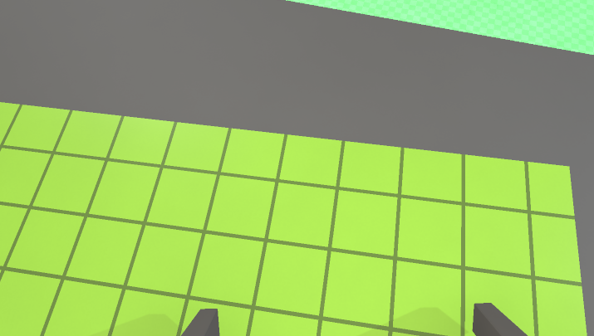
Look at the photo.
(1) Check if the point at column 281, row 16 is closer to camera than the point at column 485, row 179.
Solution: No
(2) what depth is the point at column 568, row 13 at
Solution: 1.089 meters
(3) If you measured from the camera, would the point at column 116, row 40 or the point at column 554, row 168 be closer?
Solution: The point at column 554, row 168
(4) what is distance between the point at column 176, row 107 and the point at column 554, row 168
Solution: 0.167 meters
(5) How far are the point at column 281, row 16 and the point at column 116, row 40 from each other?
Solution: 0.084 meters
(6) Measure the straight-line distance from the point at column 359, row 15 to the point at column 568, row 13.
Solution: 1.269 meters
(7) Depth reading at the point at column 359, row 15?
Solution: 0.185 meters
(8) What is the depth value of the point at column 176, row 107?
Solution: 0.172 meters
